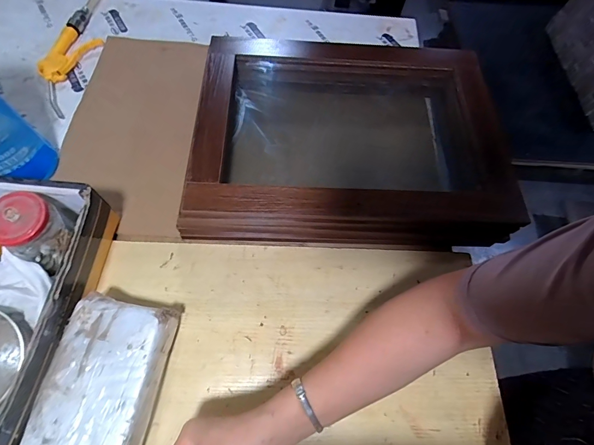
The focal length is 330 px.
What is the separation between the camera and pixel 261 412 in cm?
31.1

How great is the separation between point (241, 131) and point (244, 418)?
37.4cm

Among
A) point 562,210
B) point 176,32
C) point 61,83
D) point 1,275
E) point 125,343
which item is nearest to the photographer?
point 125,343

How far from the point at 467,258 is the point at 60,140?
69.9 centimetres

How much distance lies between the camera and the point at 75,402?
0.34m

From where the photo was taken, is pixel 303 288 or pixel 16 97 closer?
pixel 303 288

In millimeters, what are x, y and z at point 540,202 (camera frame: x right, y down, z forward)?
(1248, -102, 1682)

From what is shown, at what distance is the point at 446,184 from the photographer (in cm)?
54.1

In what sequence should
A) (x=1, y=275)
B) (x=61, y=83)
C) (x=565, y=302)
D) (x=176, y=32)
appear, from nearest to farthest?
1. (x=565, y=302)
2. (x=1, y=275)
3. (x=61, y=83)
4. (x=176, y=32)

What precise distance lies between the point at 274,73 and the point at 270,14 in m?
0.30

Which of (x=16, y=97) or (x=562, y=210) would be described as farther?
(x=562, y=210)

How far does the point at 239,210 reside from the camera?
43.4 centimetres

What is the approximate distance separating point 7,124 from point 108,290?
10.62 inches

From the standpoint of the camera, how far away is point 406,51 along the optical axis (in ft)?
1.98

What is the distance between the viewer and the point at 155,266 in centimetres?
46.6

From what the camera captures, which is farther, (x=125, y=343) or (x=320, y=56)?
(x=320, y=56)

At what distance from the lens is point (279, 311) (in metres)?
0.45

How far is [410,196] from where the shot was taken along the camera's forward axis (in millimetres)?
457

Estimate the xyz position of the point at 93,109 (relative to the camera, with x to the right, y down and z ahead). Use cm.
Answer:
(-37.6, -20.9, 60.7)

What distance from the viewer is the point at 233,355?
0.42m

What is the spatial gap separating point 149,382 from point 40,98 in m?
0.57

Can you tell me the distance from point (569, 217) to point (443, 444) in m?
1.77

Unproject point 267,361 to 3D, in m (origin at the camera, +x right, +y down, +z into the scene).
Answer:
(-0.037, 0.179, 0.421)
